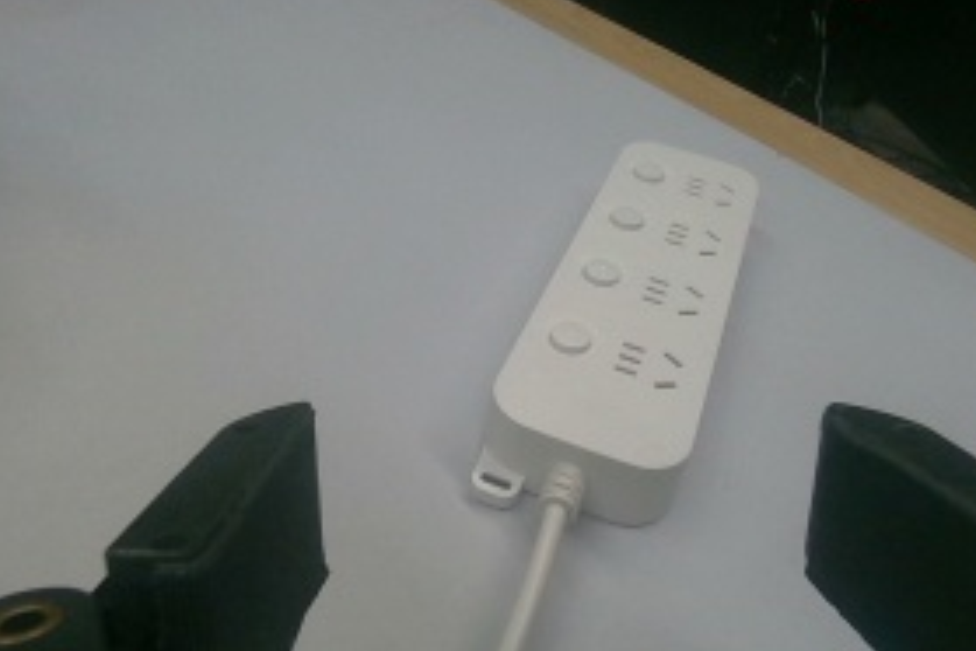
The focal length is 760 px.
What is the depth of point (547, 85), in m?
0.47
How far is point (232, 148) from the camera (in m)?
0.38
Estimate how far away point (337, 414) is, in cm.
27.3
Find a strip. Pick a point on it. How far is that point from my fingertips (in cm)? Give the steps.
Where the fingertips would meet: pixel (541, 460), depth ~ 11.2 cm
Strip: pixel (631, 337), depth ~ 27.0 cm
Ahead = object depth - fingertip depth = 27.0 - 11.2 = 15.8 cm
Right of the fingertips ~ 4.5 cm
Down from the fingertips ~ -3.2 cm
Straight-line distance = sqrt(ahead**2 + right**2 + down**2) = sqrt(15.8**2 + 4.5**2 + (-3.2)**2) = 16.7 cm
